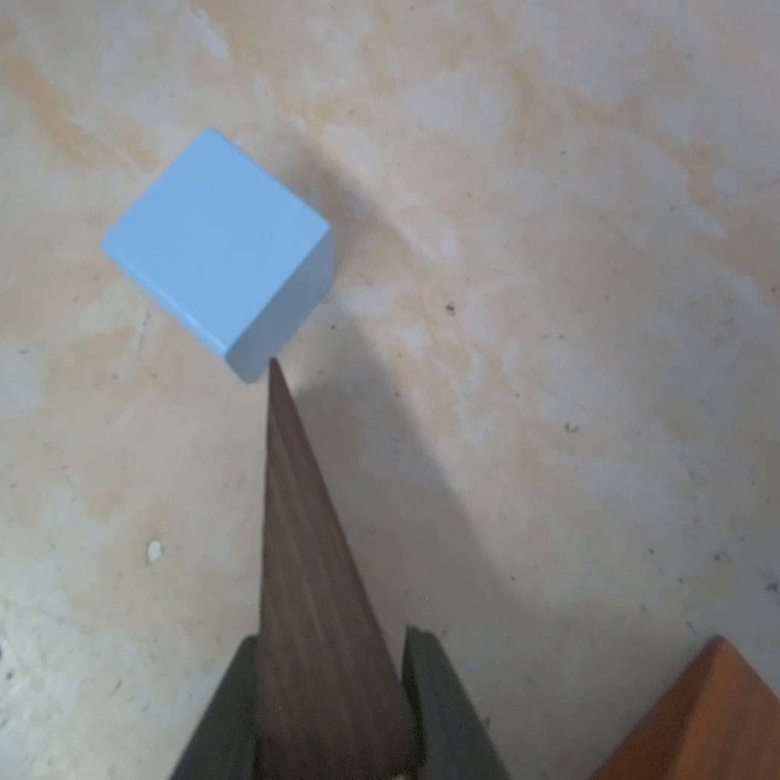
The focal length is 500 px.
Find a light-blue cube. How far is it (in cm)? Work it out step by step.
Location: (219, 241)
Edge pixels: (173, 314), (288, 189)
Size in the image = √((288 - 173)² + (314 - 189)²) = 170 px
Real size ≈ 3.0 cm
Depth = focal length × real size / size in the image = 500 × 3.0 / 170 = 8.8 cm
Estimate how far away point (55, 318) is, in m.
0.119
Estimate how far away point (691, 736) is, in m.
0.092
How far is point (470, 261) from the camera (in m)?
0.123
